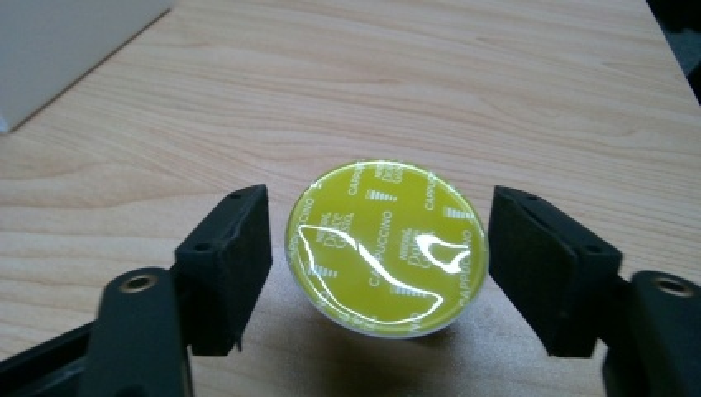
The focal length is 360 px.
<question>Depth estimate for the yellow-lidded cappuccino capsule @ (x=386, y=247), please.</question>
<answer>Close to 3.6 in.</answer>
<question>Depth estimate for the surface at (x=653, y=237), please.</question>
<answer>Close to 5.7 in.</answer>
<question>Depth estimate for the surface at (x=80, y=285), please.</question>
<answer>Close to 4.7 in.</answer>
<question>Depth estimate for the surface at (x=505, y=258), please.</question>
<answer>Close to 3.6 in.</answer>
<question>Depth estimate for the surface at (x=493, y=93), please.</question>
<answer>Close to 7.6 in.</answer>
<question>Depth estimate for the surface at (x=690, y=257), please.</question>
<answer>Close to 5.5 in.</answer>
